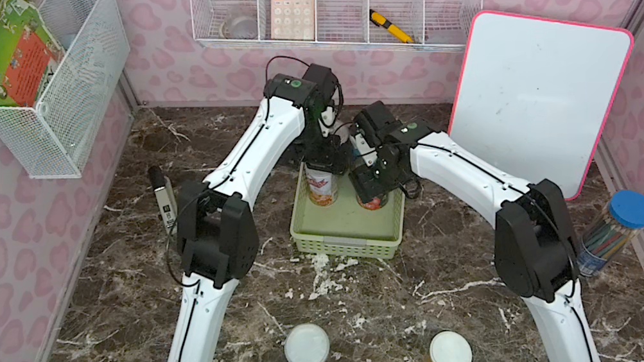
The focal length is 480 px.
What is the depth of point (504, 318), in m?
0.881
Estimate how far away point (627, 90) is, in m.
1.140
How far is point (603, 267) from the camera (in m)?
0.910
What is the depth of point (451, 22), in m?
1.044
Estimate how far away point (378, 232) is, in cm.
100.0
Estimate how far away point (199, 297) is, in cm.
63.0
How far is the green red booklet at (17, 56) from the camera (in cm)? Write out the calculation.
Physical size ≈ 17.5 cm
Edge pixels: (0, 107), (34, 4)
Size in the image = √((34 − 0)² + (107 − 4)²) = 108 px
Distance from the camera = focal length × physical size ÷ size in the image = 480 × 17.5 ÷ 108 = 77.8 cm
